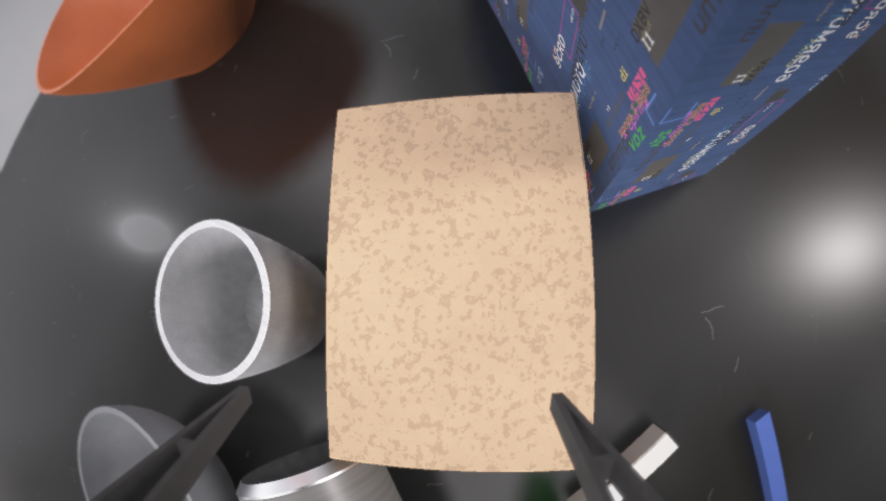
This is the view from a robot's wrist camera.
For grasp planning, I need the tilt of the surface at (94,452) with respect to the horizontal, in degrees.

83

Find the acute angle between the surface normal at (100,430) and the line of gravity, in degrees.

81

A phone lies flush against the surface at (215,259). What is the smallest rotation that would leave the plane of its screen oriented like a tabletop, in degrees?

86

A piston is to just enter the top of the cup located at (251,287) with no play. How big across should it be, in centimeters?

5.7

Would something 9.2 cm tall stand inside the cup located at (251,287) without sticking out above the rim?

Nope

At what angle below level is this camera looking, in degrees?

77

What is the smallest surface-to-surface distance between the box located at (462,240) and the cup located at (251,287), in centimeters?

2.1

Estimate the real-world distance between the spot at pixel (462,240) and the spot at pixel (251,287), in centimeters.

13.0

